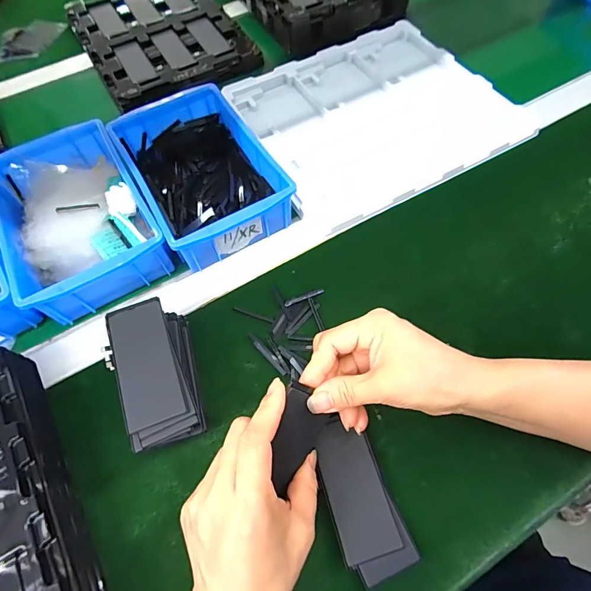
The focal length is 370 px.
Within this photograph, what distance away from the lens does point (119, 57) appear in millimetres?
543

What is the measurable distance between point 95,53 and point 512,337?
66.1 cm

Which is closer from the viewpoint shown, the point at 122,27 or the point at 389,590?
the point at 389,590

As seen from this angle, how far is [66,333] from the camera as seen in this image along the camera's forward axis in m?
0.372

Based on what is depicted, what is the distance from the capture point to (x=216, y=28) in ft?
1.883

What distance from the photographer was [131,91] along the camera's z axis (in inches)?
20.18

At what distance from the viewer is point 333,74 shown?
53.4 cm

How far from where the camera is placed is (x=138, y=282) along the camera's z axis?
379 millimetres

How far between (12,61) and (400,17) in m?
0.609

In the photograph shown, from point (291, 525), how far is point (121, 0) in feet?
2.579

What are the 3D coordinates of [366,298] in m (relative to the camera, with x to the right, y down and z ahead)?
(0.071, 0.003, 0.371)

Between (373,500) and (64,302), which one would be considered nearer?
(373,500)

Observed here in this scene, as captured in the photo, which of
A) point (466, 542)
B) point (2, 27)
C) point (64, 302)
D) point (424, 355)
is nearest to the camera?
point (424, 355)

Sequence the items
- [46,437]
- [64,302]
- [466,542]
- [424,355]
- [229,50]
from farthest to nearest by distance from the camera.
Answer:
[229,50], [64,302], [46,437], [466,542], [424,355]

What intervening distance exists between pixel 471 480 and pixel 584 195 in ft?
1.152

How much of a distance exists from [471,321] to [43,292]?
390 mm

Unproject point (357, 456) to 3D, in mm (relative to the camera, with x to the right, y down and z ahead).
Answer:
(49, 127, 293)

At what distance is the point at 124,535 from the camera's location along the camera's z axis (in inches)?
11.16

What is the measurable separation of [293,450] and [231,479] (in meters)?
0.059

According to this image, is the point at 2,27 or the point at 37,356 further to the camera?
the point at 2,27

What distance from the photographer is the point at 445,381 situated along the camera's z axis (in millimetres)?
235

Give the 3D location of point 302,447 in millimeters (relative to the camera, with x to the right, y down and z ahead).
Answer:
(5, 111, 271)

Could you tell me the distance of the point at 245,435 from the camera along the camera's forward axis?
0.735 feet
